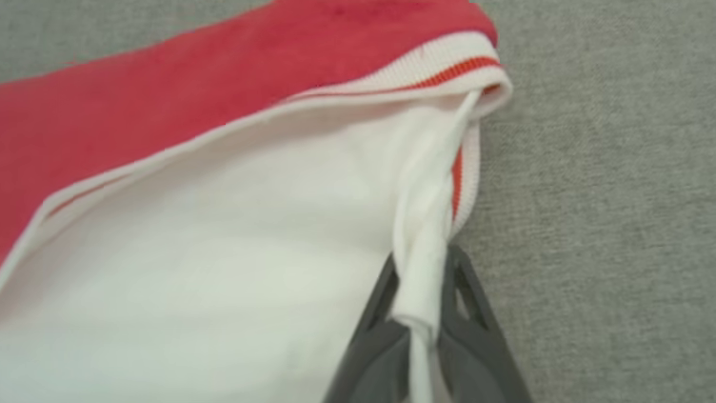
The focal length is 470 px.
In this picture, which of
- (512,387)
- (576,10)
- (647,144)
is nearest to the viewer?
(512,387)

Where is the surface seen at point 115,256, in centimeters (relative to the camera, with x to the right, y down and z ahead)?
(-6.6, 1.5, 13.5)

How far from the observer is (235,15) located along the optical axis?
166 millimetres

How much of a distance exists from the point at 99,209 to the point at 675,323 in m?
0.15

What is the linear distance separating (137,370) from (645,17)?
0.18 m

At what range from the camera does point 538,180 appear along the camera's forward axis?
12.2 centimetres

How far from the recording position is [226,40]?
0.16m

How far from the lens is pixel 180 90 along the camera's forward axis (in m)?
0.15

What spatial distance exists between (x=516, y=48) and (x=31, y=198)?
0.493 ft

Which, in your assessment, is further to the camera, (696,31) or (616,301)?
(696,31)

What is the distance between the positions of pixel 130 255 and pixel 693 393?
145 millimetres

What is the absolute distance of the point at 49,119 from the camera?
15.7 cm

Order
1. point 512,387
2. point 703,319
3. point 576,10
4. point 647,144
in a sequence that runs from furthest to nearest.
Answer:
1. point 576,10
2. point 647,144
3. point 703,319
4. point 512,387

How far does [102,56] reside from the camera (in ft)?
0.55

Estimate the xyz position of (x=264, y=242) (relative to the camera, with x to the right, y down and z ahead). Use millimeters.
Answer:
(-25, 11, 128)

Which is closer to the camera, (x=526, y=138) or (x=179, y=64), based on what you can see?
(x=526, y=138)

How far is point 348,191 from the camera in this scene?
121 millimetres

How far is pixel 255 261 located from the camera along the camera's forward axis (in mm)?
127

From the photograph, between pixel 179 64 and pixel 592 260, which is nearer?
pixel 592 260

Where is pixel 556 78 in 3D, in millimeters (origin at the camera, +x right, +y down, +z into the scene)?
(59, -37, 136)

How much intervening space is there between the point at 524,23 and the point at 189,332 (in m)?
0.13

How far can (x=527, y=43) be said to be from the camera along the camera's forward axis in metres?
0.14
